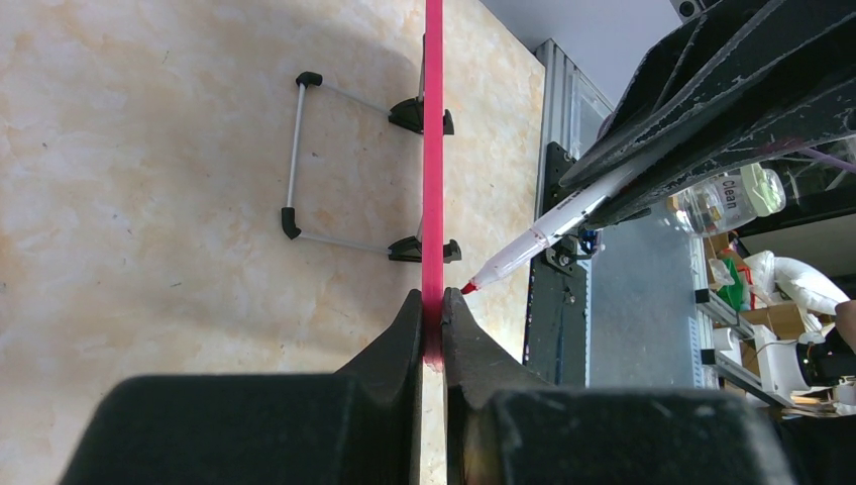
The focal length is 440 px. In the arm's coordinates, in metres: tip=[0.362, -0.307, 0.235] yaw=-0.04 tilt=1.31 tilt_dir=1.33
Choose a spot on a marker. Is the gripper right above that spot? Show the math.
Marker: at (565, 216)
Going straight down, the gripper lands at: (249, 356)
Gap right in the image ~ 0.027 m
Gap up in the image ~ 0.026 m
Image right, in the arm's axes = (cos(yaw), sin(yaw)) = (cos(-0.04), sin(-0.04)) = (0.999, -0.040)
Image up, in the arm's axes = (-sin(yaw), cos(yaw)) = (0.040, 0.999)
Move = gap right * image right + gap up * image up = 0.027 * (0.999, -0.040) + 0.026 * (0.040, 0.999) = (0.028, 0.025) m
New position = tip + move = (0.362, -0.307) + (0.028, 0.025) = (0.390, -0.282) m
Distance to move = sqrt(0.028**2 + 0.025**2) = 0.038 m
Lined up (within 0.02 m)? 0.038 >= 0.02, so no
